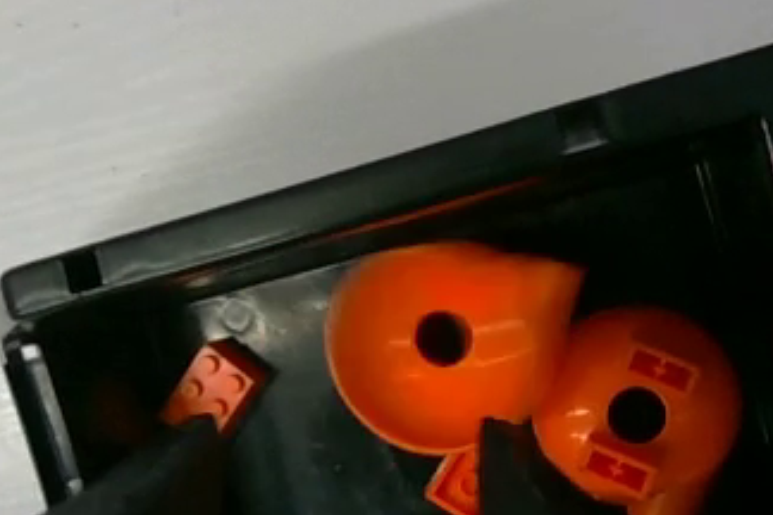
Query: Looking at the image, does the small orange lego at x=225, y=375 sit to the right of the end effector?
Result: No
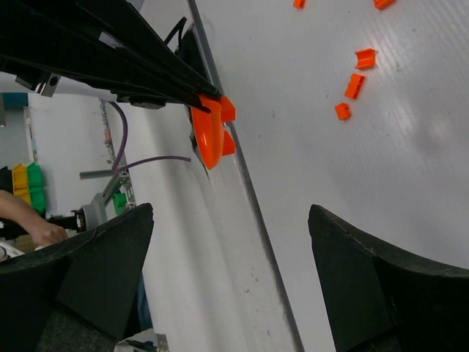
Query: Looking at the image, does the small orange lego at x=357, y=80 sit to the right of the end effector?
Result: Yes
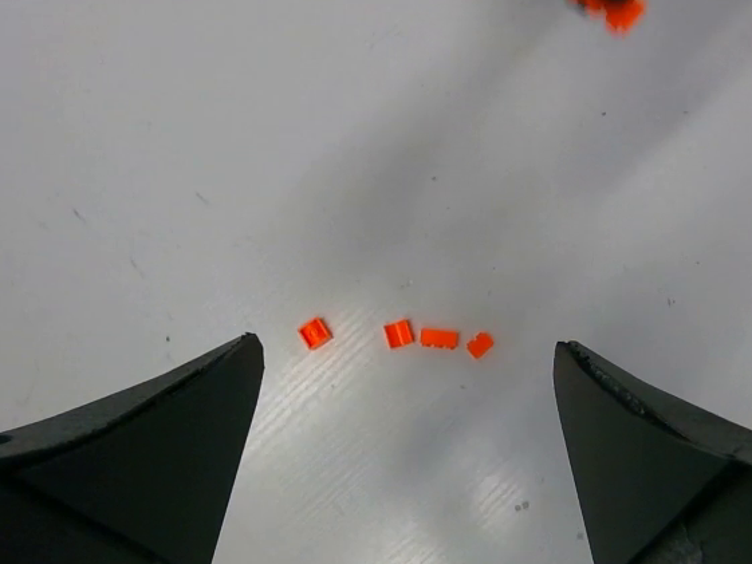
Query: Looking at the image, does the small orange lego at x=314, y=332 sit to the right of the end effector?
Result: No
